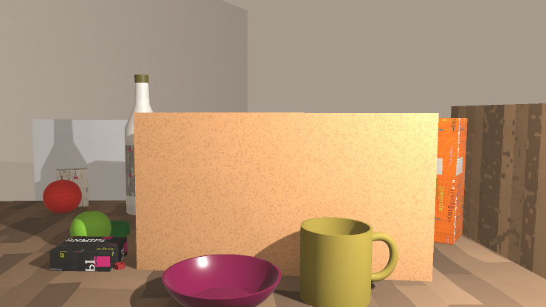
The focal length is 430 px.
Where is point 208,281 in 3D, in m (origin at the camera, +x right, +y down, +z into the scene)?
(-0.081, 0.160, 0.532)

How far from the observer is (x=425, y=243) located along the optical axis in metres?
0.57

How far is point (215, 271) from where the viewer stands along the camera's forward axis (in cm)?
54.4

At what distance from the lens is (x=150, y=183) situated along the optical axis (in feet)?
1.91

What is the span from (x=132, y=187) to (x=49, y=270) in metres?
0.33

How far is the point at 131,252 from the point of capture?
26.28 inches

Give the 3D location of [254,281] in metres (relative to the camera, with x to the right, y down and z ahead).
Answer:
(-0.023, 0.158, 0.527)

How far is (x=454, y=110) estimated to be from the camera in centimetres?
110.7

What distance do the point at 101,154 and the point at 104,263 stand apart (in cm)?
87.1

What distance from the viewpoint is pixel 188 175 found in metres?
0.58

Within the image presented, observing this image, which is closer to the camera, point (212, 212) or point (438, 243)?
point (212, 212)

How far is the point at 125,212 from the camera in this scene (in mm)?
926

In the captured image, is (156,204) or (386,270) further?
(156,204)

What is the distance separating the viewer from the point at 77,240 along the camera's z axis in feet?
2.05

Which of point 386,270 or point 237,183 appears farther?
point 237,183

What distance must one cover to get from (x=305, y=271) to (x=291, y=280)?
0.247 feet

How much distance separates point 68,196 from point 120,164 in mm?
502
